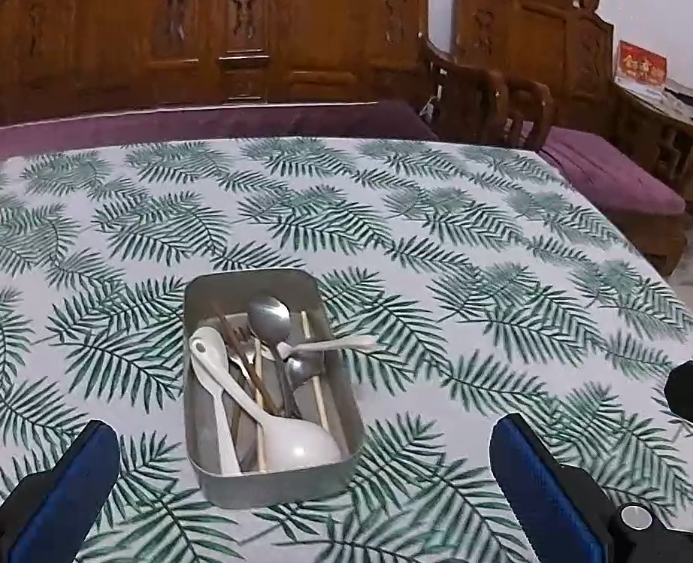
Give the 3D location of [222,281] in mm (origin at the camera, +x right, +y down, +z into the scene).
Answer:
(-117, 0, 426)

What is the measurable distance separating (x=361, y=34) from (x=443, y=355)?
1.259 m

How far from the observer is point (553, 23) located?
140.6cm

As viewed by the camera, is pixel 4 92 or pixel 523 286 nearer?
pixel 523 286

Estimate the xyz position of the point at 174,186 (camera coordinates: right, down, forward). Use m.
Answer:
(-0.259, -0.146, 0.659)

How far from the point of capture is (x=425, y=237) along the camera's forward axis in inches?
24.10

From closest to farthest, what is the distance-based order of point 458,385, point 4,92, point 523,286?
1. point 458,385
2. point 523,286
3. point 4,92

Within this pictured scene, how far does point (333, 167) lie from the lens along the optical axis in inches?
29.68

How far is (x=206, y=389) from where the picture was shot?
0.377 metres

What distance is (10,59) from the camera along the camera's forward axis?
3.711 ft

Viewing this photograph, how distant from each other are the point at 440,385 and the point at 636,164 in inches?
54.21

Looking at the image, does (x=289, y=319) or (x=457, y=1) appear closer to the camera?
(x=289, y=319)

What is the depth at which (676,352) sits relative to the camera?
48.1 centimetres

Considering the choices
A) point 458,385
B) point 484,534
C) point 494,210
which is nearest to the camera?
point 484,534

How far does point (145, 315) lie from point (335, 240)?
0.253 meters

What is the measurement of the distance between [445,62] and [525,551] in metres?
1.247

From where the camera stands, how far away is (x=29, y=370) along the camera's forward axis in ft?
1.190

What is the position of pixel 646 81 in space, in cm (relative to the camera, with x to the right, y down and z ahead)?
(128.1, -83.8, 151.8)

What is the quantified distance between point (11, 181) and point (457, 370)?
2.575ft

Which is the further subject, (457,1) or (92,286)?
(457,1)

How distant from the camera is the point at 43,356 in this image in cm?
37.9

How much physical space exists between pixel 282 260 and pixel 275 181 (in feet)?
0.687

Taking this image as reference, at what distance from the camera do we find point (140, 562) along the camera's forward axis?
0.252m
